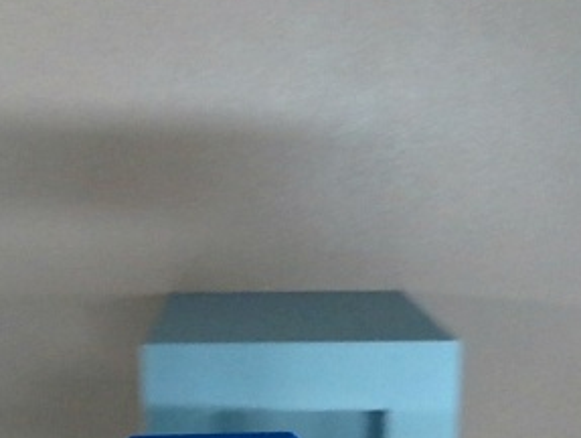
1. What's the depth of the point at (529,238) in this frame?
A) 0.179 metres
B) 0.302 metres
B
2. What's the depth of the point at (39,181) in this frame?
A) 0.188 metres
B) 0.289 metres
B
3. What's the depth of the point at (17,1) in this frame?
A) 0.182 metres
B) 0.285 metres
B
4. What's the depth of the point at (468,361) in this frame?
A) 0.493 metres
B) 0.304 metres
B
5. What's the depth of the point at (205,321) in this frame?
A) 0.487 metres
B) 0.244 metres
B
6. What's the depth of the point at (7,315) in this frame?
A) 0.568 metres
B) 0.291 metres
B
